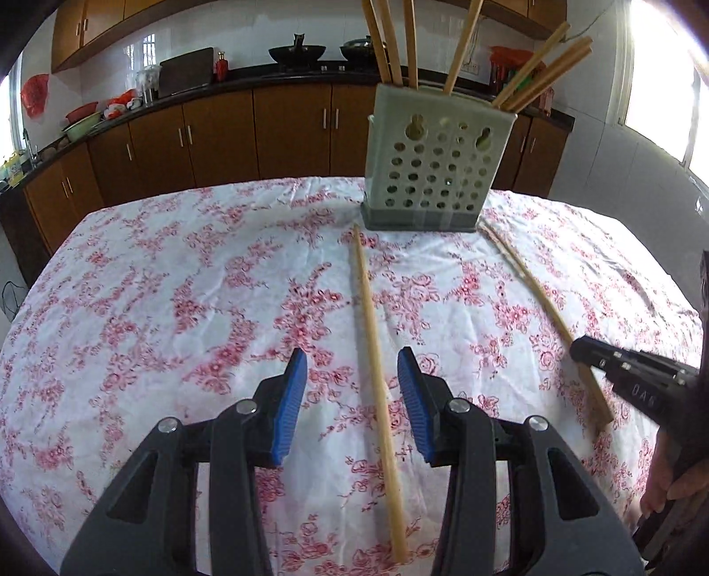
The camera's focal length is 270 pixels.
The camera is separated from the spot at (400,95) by 17 centimetres.
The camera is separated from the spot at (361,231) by 26 centimetres.
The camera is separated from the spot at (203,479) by 10 centimetres.
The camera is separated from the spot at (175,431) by 6 centimetres.
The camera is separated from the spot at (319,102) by 105 centimetres.
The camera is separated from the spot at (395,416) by 14 centimetres.
